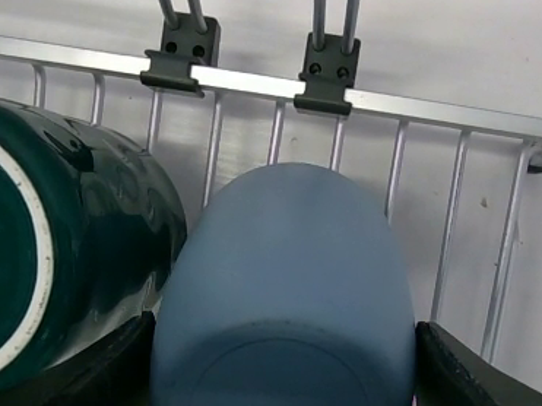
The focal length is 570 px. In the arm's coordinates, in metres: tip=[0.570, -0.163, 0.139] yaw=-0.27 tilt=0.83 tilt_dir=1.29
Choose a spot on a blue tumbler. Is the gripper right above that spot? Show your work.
Blue tumbler: pixel (281, 368)
Spot straight below the gripper: (287, 331)
Gap right in the image ≈ 0.000 m
Gap up in the image ≈ -0.001 m
Image right, in the arm's axes = (cos(yaw), sin(yaw)) = (cos(-0.27), sin(-0.27)) = (0.964, -0.267)
Image up, in the arm's axes = (-sin(yaw), cos(yaw)) = (0.267, 0.964)
Move = gap right × image right + gap up × image up = 0.000 × (0.964, -0.267) + (-0.001) × (0.267, 0.964) = (0.000, -0.001) m
Target = tip + move = (0.570, -0.163) + (0.000, -0.001) = (0.570, -0.164) m
Length of the move = √(0.000² + (-0.001)²) = 0.001 m
Lined up (within 0.02 m)? 0.001 < 0.02, so yes
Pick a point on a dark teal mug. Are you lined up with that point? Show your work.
Dark teal mug: pixel (12, 230)
Spot straight below the gripper: (287, 331)
Gap right in the image ≈ -0.066 m
Gap up in the image ≈ 0.026 m
Image right, in the arm's axes = (cos(yaw), sin(yaw)) = (cos(-0.27), sin(-0.27)) = (0.964, -0.267)
Image up, in the arm's axes = (-sin(yaw), cos(yaw)) = (0.267, 0.964)
Move = gap right × image right + gap up × image up = -0.066 × (0.964, -0.267) + 0.026 × (0.267, 0.964) = (-0.057, 0.043) m
Target = tip + move = (0.570, -0.163) + (-0.057, 0.043) = (0.513, -0.120) m
Length of the move = √((-0.057)² + 0.043²) = 0.071 m
Lined up (within 0.02 m)? 0.071 ≥ 0.02, so no
